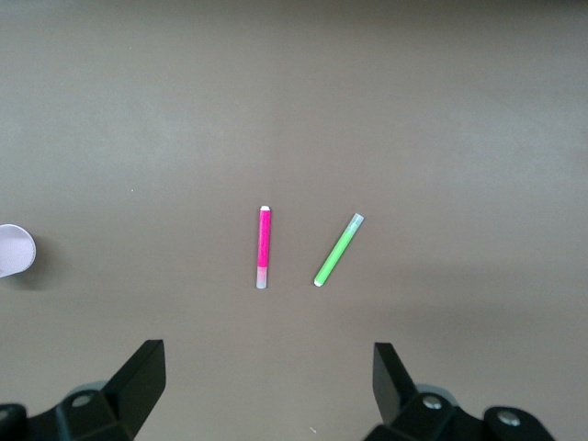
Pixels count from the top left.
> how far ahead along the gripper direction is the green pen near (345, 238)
0.399 meters.
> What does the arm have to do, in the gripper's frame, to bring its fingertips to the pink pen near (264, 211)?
Left by 0.036 meters, then up by 0.030 meters, then forward by 0.401 meters.
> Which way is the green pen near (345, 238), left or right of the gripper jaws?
Right.
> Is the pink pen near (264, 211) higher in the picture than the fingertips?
Yes.
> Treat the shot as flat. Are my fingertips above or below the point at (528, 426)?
Above.
